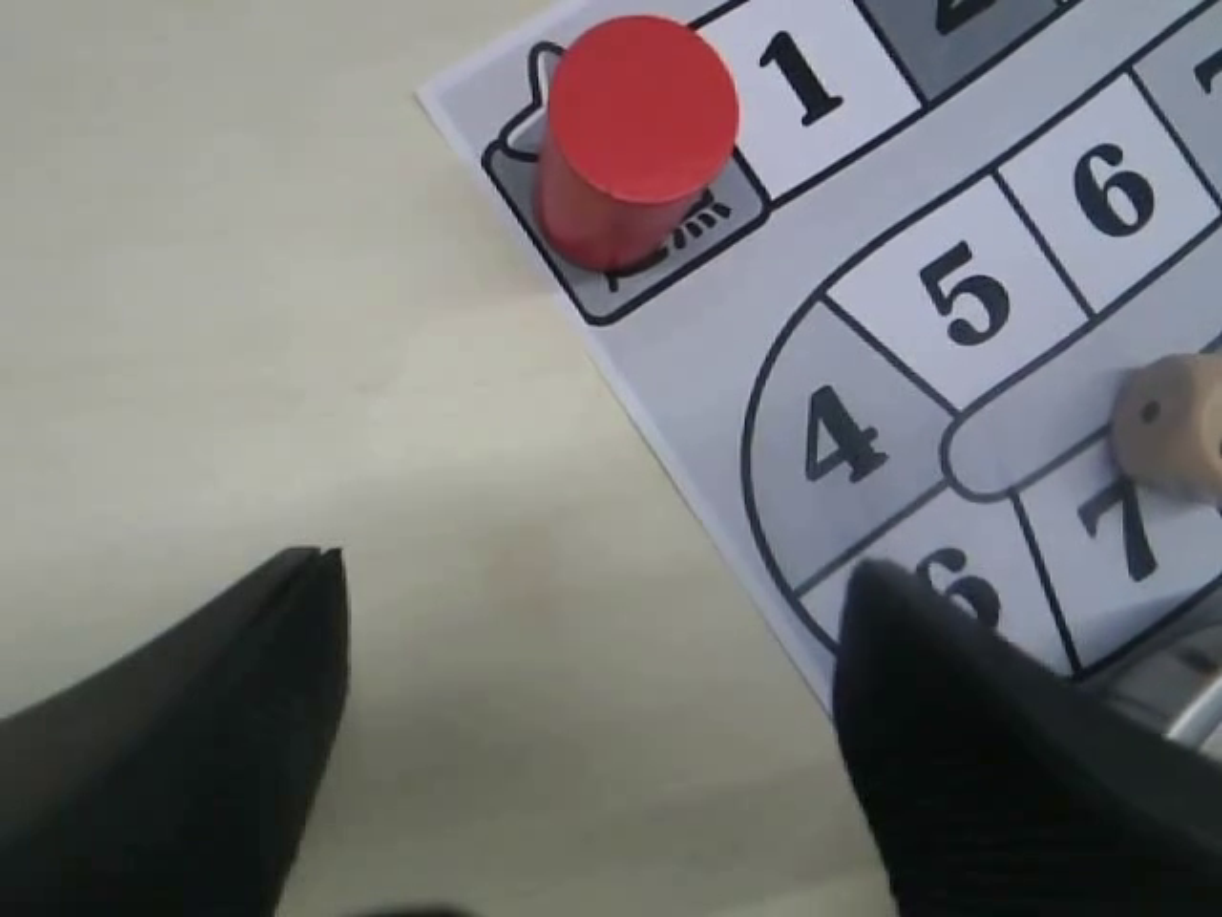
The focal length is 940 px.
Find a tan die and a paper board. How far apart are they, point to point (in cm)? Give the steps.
Tan die: pixel (1171, 421), depth ≈ 20.7 cm
Paper board: pixel (993, 289), depth ≈ 22.8 cm
Gap across the image ≈ 4.4 cm
Depth gap = 22.8 - 20.7 = 2.1 cm
Straight-line distance = √(gap across the image² + depth gap²) = √(4.4² + 2.1²) = 4.9 cm
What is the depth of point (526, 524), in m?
0.208
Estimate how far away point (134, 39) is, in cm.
20.5
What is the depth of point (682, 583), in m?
0.212
